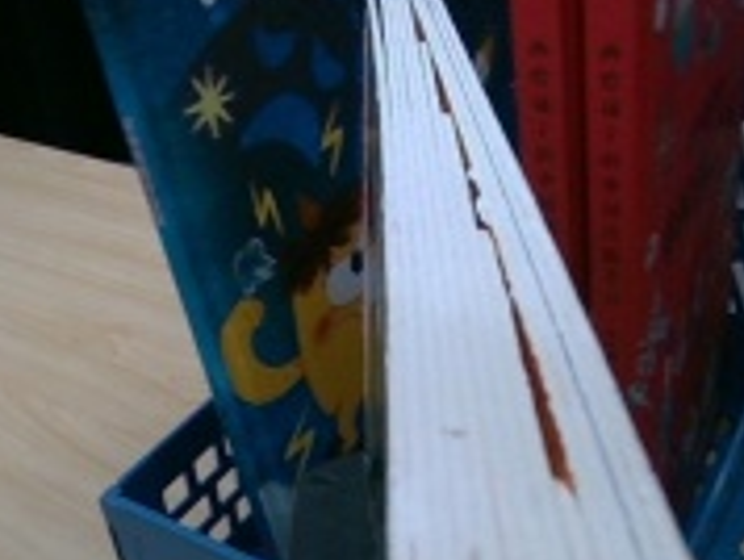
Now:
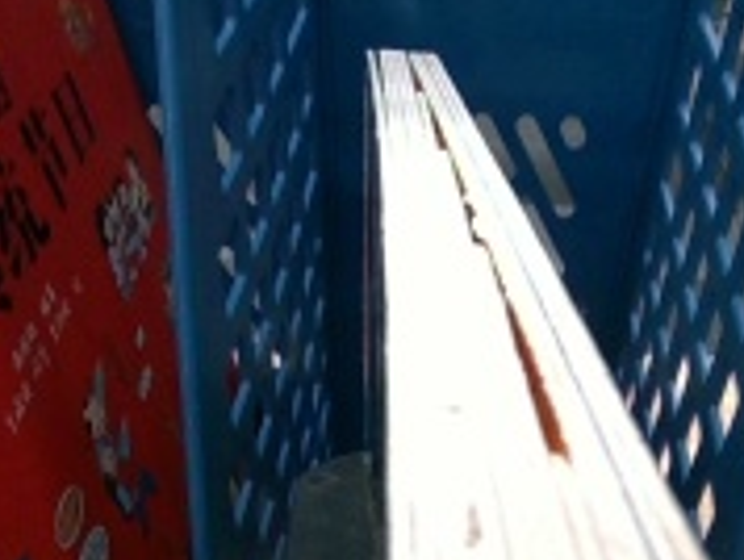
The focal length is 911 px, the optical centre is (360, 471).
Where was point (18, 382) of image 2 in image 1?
[691, 240]
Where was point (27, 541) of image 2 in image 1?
[676, 318]
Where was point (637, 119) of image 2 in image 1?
out of view
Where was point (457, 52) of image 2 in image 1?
out of view
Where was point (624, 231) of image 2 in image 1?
out of view
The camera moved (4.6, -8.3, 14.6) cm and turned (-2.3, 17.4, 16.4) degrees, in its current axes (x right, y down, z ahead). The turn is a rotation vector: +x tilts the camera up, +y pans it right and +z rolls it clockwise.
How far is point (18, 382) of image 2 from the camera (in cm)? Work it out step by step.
Same point in image 1: (691, 240)
Lens distortion: small
Corrected for the turn = (691, 240) rotated by (2.3, -17.4, -16.4) degrees = (327, 170)
Shift in x = 327 − 18 = 309 px
Pixels from centre = 327 − 360 = -33 px
Depth = (focal length × move right − pixels from centre × move ahead) / shift = (911 × 4.6 − (-33) × 14.6) / 309 = (4190.6 − (-481.8)) / 309 = 4672.4 / 309 = 15.1 cm
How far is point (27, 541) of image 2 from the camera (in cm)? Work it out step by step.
Same point in image 1: (676, 318)
Lens distortion: small
Corrected for the turn = (676, 318) rotated by (2.3, -17.4, -16.4) degrees = (335, 247)
Shift in x = 335 − 27 = 308 px
Pixels from centre = 335 − 360 = -25 px
Depth = (focal length × move right − pixels from centre × move ahead) / shift = (911 × 4.6 − (-25) × 14.6) / 308 = (4190.6 − (-365)) / 308 = 4555.6 / 308 = 14.8 cm
